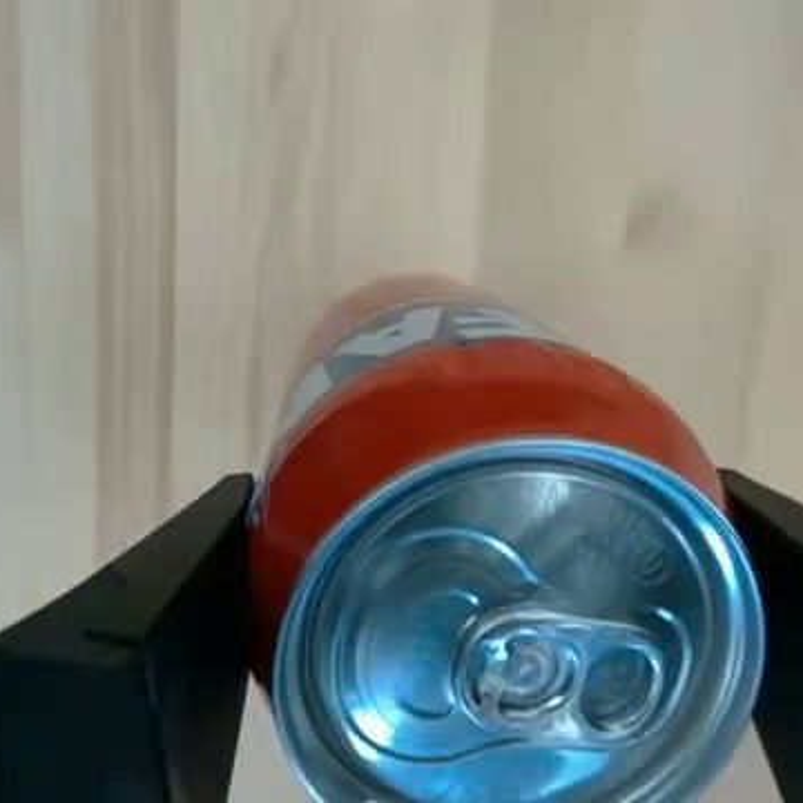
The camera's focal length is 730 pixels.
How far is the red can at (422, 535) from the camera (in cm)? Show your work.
Real size ≈ 5.4 cm
Opposite edges: (252, 566), (720, 483)
Size in pixels = √((720 - 252)² + (566 - 483)²) = 475 px
Distance = focal length × real size / size in pixels = 730 × 5.4 / 475 = 8.3 cm
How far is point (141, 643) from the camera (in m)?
0.065
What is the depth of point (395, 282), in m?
0.226
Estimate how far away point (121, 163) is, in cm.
21.8
